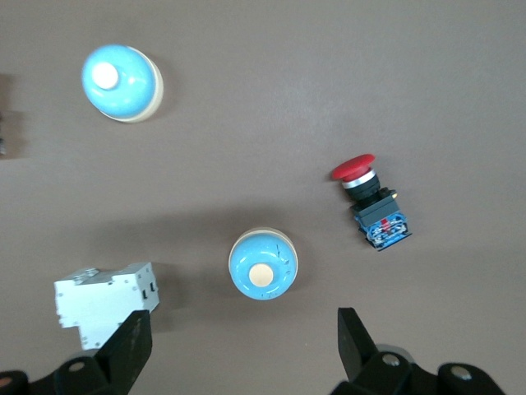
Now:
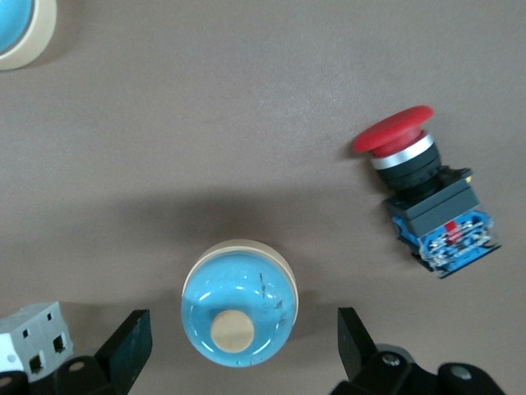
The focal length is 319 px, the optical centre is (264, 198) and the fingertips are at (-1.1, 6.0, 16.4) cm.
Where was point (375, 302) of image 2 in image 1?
[343, 266]
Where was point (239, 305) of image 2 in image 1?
[265, 261]
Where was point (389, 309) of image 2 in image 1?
[352, 272]
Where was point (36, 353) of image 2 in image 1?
[144, 288]
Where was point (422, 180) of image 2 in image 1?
[368, 195]
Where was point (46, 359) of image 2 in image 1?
[147, 293]
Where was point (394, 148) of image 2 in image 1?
[354, 177]
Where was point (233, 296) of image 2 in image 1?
[262, 257]
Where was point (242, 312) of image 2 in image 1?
[266, 265]
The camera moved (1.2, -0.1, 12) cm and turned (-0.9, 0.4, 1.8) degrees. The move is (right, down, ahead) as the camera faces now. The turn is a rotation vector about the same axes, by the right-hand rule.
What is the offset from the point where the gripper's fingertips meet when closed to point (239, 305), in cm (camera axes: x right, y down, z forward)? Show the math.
Match in image 1: (265, 261)
Lens distortion: small
Without the rotation = (265, 261) rotated by (0.9, -0.4, -1.8) degrees = (265, 256)
Parallax in y = 256 - 305 = -49 px
Pixels from centre = 256 - 198 = 58 px
Depth = (focal length * move down - pixels from centre * move ahead) / parallax = (319 * (-0.1) - 58 * 12) / (-49) = (-31.9 - 696) / (-49) = -727.9 / (-49) = 14.9 cm
Right of the camera = (x - centre x) * depth / focal length = (239 - 264) * 14.9 / 319 = -1.2 cm
Down from the camera = (y - centre y) * depth / focal length = (305 - 198) * 14.9 / 319 = 5.0 cm
Offset = (right, down, depth) - fingertips = (-1.2, 5.0, 14.9) - (-1.1, 6.0, 16.4) = (-0.1, -1.0, -1.5) cm
Would the fingertips close on that exact spot? maybe
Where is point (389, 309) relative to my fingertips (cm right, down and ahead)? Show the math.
Match in image 1: (352, 272)
Lens distortion: small
Without the rotation = (352, 272) rotated by (0.9, -0.4, -1.8) degrees = (351, 264)
Parallax in y = 264 - 309 = -45 px
Pixels from centre = 264 - 198 = 66 px
Depth = (focal length * move down - pixels from centre * move ahead) / parallax = (319 * (-0.1) - 66 * 12) / (-45) = (-31.9 - 792) / (-45) = -823.9 / (-45) = 18.3 cm
Right of the camera = (x - centre x) * depth / focal length = (389 - 264) * 18.3 / 319 = 7.2 cm
Down from the camera = (y - centre y) * depth / focal length = (309 - 198) * 18.3 / 319 = 6.4 cm
Offset = (right, down, depth) - fingertips = (7.2, 6.4, 18.3) - (-1.1, 6.0, 16.4) = (8.3, 0.4, 1.9) cm
Would the fingertips close on that exact spot? no
